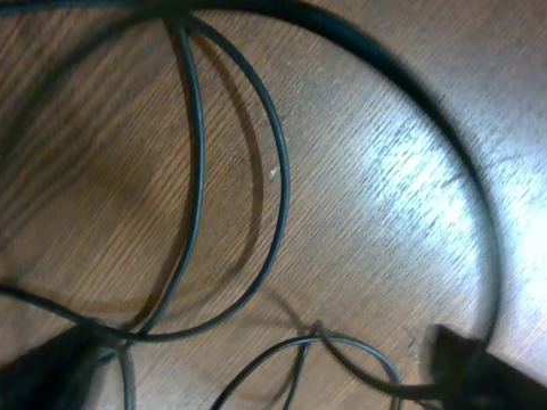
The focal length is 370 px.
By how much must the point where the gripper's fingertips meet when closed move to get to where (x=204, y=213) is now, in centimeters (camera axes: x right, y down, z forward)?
(-3.0, -3.1, 7.6)

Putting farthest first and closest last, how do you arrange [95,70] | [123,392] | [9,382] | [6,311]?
[123,392] > [6,311] > [95,70] > [9,382]

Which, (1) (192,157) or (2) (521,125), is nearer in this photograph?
(1) (192,157)

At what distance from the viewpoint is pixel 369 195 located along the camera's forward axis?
0.620 feet

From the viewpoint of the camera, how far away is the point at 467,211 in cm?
20.6

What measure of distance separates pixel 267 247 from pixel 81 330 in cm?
11.0

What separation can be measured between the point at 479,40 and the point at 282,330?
0.578 feet

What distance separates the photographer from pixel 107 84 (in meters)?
0.145

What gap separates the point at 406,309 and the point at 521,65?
0.143 metres

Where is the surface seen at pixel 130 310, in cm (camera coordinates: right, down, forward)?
(-6.9, 5.1, 17.7)

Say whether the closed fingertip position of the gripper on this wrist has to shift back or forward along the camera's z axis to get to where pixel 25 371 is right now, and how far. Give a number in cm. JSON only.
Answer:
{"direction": "back", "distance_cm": 3.1}

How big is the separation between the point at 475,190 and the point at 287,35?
0.132 m

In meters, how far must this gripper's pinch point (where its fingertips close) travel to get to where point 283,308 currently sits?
0.105

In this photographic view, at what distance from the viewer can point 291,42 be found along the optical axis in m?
0.156

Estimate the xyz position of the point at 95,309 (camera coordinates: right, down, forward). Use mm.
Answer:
(-84, 49, 173)

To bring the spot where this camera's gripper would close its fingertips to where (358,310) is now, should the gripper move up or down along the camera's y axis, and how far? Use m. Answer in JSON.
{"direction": "down", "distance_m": 0.025}

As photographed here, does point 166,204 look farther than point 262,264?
No

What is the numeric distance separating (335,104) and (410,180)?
0.058m

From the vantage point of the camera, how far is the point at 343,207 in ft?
0.614

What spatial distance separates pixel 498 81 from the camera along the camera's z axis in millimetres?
185

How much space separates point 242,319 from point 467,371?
0.134m

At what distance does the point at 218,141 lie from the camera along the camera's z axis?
162 millimetres

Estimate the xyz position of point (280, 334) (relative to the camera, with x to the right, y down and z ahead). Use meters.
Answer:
(0.004, 0.071, 0.202)

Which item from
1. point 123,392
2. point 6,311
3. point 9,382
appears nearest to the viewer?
point 9,382

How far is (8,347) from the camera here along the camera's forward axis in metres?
0.169

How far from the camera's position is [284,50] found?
157 mm

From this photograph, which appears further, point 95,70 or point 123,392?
point 123,392
